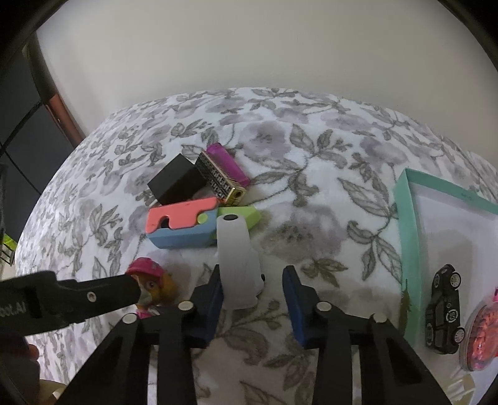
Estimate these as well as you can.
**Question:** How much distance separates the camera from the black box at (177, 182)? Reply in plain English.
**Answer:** The black box at (177, 182) appears at a camera distance of 17.3 centimetres.

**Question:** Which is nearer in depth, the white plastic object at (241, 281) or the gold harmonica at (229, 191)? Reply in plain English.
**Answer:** Of the white plastic object at (241, 281) and the gold harmonica at (229, 191), the one in front from the camera's view is the white plastic object.

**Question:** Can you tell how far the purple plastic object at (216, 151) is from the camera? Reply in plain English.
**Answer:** The range from the camera to the purple plastic object at (216, 151) is 21.3 centimetres.

